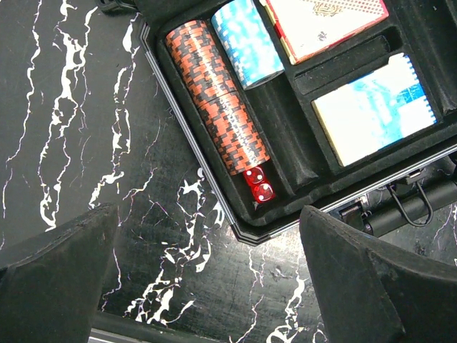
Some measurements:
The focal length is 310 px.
To reach the black case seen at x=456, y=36, the hand has to go right.
Depth-wise, along the approach, the black case lies in front of the fingers by 18.6 cm.
